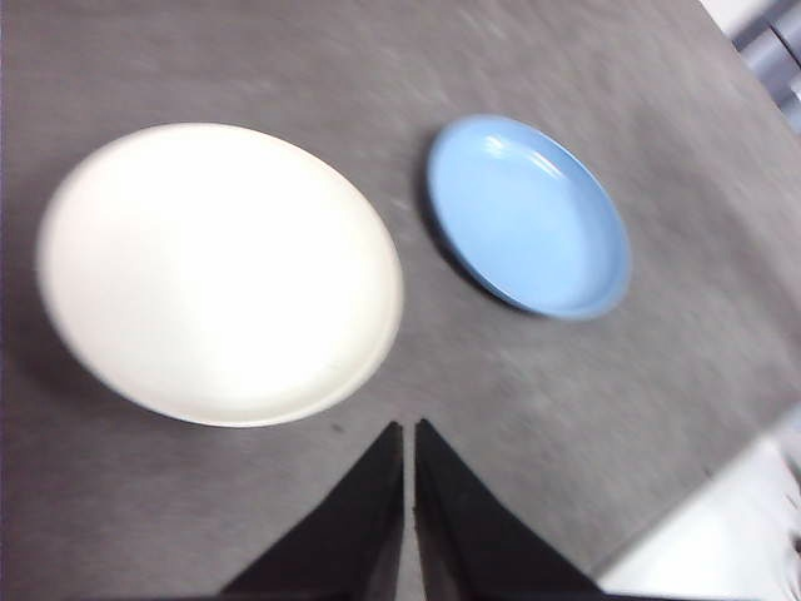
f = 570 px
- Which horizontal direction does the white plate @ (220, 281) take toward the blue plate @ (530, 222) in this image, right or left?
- Right.
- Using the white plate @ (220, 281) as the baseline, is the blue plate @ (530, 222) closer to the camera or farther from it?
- Farther.
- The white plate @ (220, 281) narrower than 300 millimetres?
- Yes.
